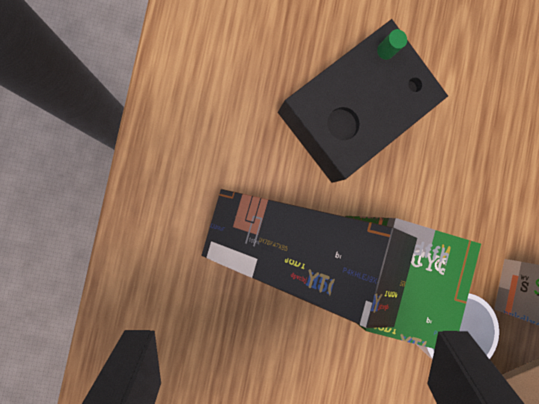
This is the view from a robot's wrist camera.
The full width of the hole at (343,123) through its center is 23 millimetres.
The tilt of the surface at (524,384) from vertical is 40 degrees.
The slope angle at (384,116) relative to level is 0 degrees.
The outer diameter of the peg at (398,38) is 13 millimetres.
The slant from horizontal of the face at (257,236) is 50 degrees.
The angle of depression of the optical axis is 83 degrees.
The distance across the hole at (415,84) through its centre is 11 millimetres.
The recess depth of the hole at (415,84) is 8 millimetres.
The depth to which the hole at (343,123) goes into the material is 7 millimetres.
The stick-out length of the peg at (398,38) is 19 millimetres.
